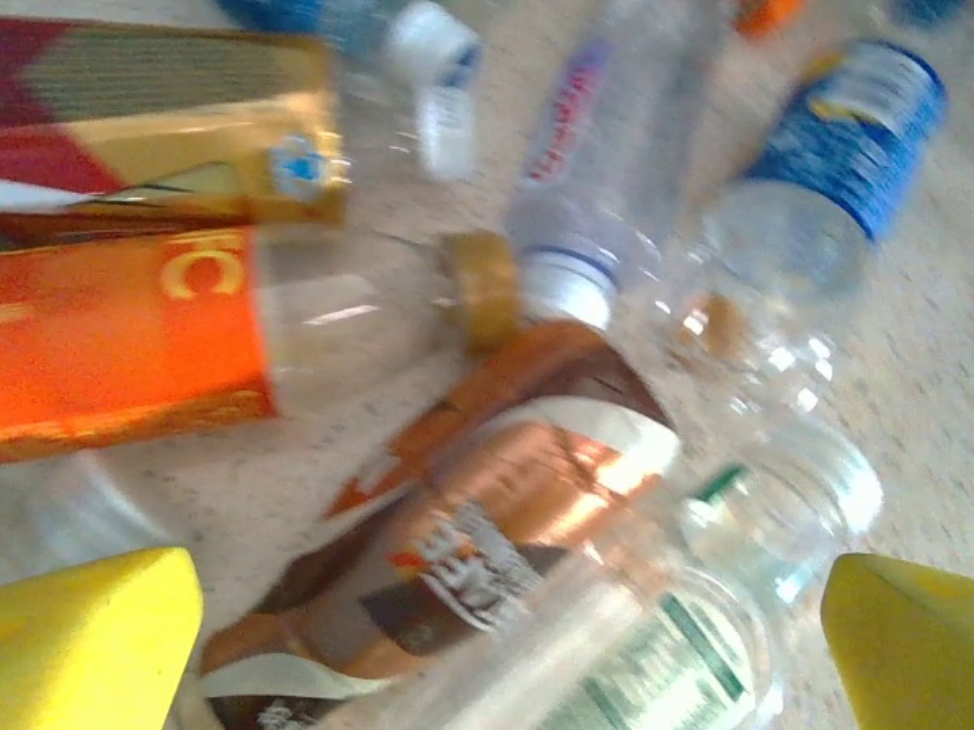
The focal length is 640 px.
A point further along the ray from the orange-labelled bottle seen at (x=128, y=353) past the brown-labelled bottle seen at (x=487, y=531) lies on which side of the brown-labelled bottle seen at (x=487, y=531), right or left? right
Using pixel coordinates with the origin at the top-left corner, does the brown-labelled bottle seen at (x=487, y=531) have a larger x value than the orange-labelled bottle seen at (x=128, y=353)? yes
